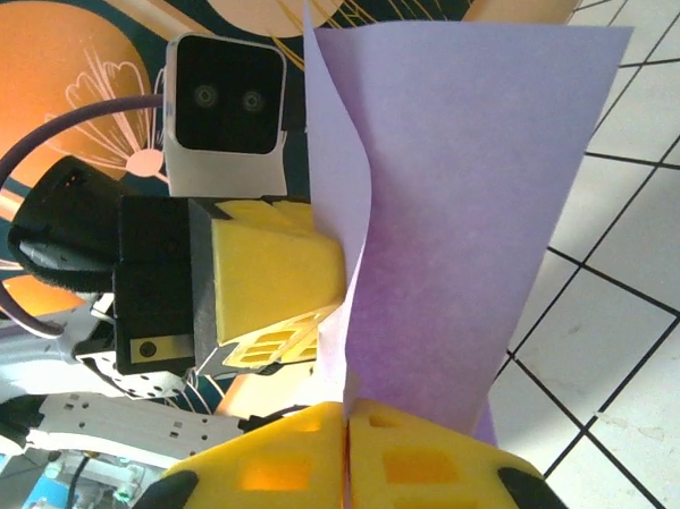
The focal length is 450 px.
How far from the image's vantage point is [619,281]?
347mm

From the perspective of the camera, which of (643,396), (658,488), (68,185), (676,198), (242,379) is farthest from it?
(242,379)

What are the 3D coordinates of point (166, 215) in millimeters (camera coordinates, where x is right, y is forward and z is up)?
(-65, 166, 14)

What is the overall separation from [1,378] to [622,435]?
449 millimetres

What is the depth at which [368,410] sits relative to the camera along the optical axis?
8.2cm

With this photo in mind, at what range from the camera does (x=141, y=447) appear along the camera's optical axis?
0.419m

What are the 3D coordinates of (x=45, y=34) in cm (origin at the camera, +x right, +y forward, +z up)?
(-38.4, 57.6, 28.7)

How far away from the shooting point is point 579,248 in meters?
0.398

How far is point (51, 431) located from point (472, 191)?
46.4 centimetres

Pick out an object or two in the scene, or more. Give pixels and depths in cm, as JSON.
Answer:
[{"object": "paper", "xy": [470, 197], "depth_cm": 9.4}]

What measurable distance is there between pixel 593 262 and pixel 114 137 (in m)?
0.599

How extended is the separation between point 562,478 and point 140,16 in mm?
691

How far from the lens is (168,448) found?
42.7cm

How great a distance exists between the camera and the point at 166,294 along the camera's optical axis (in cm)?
16.8

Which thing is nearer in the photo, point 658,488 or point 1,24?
point 658,488

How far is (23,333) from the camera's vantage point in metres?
0.339

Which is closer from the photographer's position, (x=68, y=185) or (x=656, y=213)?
(x=68, y=185)

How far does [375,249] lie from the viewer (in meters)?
0.098
